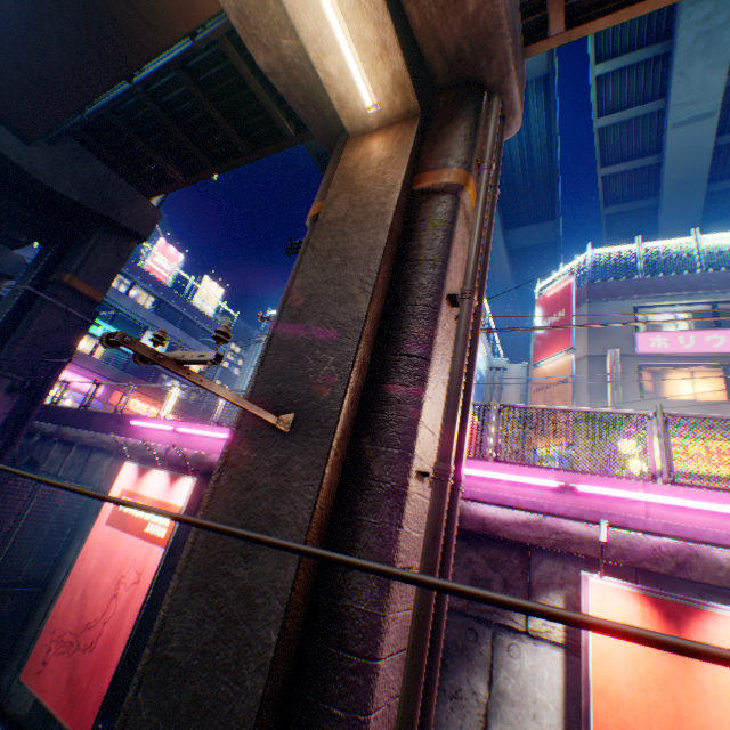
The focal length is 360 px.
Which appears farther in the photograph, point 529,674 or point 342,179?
point 342,179

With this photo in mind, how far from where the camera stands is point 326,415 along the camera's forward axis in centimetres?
435

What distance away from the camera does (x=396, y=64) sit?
5965mm

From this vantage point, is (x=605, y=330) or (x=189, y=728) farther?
(x=605, y=330)

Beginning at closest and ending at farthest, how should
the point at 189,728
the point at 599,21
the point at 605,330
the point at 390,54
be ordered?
the point at 189,728
the point at 390,54
the point at 599,21
the point at 605,330

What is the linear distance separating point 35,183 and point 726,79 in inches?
1233

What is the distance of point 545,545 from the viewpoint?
491 centimetres

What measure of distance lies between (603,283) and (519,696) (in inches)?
720

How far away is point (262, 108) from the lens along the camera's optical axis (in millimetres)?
10594

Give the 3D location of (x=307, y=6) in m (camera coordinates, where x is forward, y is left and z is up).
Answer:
(5.55, 0.88, 5.45)

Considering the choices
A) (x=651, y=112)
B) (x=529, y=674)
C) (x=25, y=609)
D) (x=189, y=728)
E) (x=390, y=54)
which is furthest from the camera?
(x=651, y=112)

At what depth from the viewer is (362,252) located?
215 inches

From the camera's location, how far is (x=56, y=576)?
923cm

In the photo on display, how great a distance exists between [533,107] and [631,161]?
23.9 feet

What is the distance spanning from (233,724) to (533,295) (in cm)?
4254

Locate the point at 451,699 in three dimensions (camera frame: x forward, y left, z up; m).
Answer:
(4.77, -1.13, -4.38)

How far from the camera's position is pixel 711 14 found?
52.6 ft

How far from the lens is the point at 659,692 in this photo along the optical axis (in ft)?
11.7

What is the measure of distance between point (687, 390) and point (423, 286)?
1574 cm

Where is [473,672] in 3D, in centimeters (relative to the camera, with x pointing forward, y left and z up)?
(480, -143, -404)

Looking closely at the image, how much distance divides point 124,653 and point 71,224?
14276 mm

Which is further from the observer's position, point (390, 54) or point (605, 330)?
point (605, 330)

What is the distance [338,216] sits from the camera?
6.18 metres
